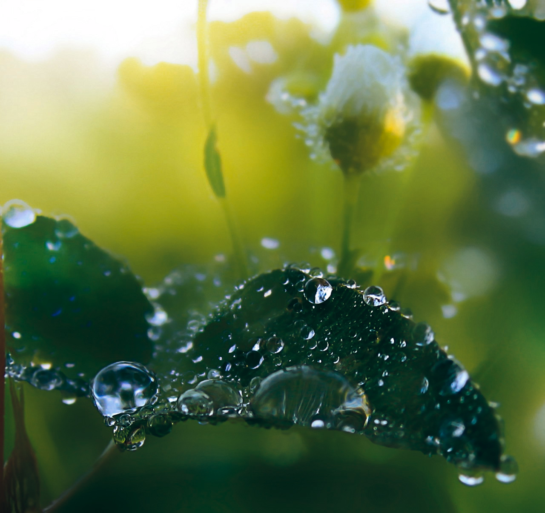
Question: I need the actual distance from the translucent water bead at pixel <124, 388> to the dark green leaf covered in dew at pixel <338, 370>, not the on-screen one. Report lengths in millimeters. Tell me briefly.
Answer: Straight line: 13 millimeters.

